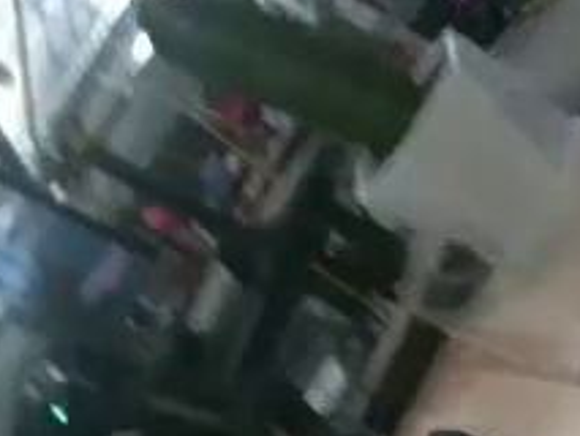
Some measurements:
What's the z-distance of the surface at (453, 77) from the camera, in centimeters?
It's roughly 65.0 centimeters from the lens.
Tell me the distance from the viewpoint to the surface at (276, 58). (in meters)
Its depth is about 0.673 meters.
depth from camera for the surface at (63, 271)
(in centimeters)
123.4 centimeters.
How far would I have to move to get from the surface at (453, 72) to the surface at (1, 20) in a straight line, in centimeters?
About 352.3 centimeters, straight-line.
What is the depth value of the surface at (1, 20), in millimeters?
It's 3810 millimeters away.
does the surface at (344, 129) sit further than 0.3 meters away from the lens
yep
